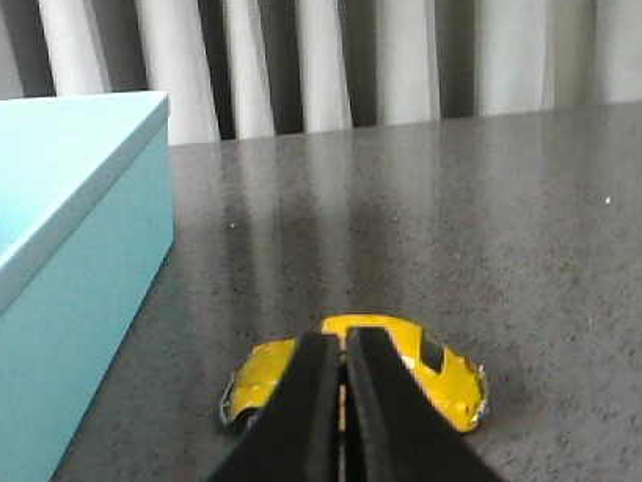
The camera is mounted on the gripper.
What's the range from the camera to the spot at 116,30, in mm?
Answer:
About 745mm.
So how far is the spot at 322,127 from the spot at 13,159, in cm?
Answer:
About 33.6cm.
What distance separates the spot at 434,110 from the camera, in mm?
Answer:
About 781mm.
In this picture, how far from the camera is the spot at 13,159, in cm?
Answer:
About 52.3cm.
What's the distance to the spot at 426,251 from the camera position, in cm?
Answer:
About 48.6cm.
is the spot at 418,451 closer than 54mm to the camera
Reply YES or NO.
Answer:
NO.
